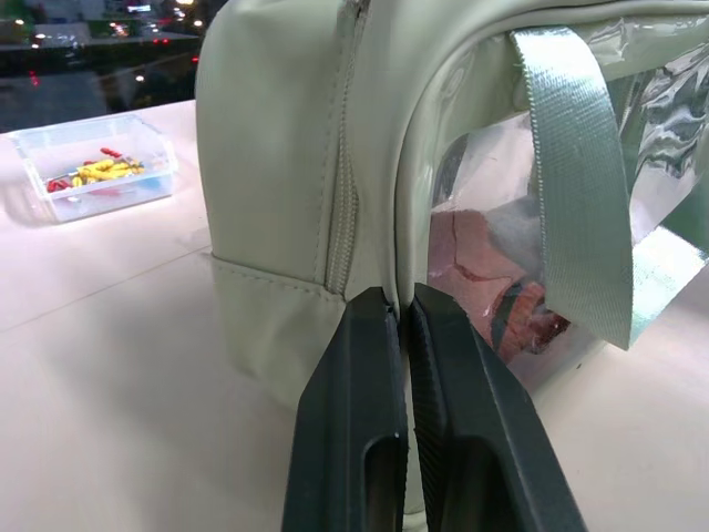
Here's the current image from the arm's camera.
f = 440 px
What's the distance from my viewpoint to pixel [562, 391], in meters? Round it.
Estimated at 0.19m.
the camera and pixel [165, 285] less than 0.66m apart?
Yes.
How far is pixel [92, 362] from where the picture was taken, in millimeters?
It's roughly 210mm from the lens.
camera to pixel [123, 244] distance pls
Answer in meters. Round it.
Roughly 0.31m from the viewpoint.
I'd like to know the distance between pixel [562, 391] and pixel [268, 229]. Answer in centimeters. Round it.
About 15cm.
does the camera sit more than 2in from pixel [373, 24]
Yes.
